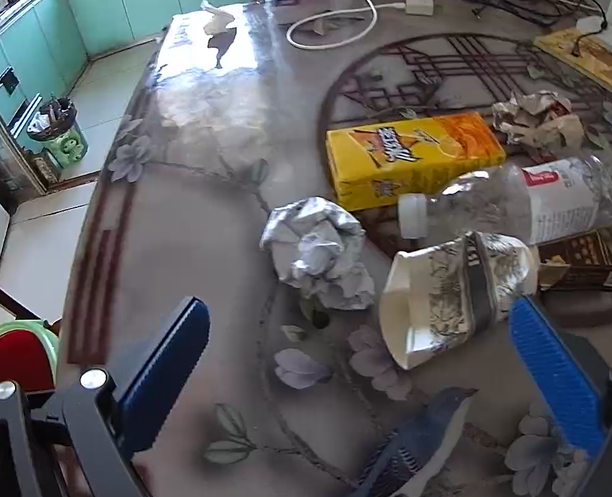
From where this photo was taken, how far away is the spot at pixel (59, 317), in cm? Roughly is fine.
The depth is 113 centimeters.
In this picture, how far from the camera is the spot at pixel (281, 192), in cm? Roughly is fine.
The camera is 30 centimeters from the spot at pixel (281, 192).
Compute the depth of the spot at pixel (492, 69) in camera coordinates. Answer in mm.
Approximately 372 millimeters.
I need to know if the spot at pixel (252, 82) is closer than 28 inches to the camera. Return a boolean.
True
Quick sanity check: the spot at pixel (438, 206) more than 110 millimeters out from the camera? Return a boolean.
True
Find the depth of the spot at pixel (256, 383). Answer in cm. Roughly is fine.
It's 22 centimeters away.
